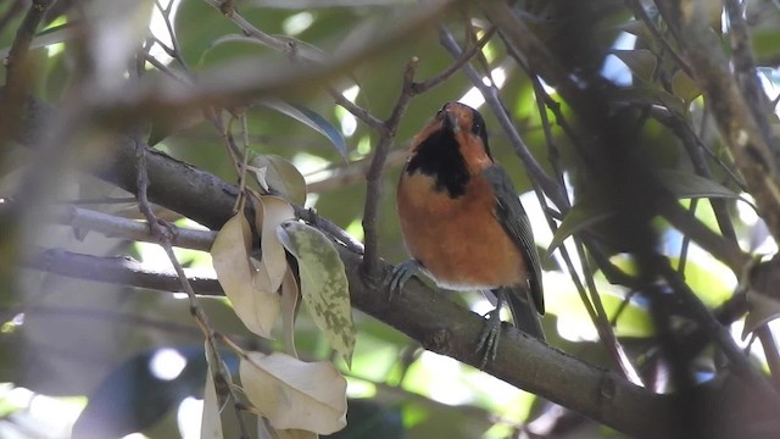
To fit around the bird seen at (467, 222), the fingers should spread 6 centimetres.
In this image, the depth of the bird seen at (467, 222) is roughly 77 centimetres.
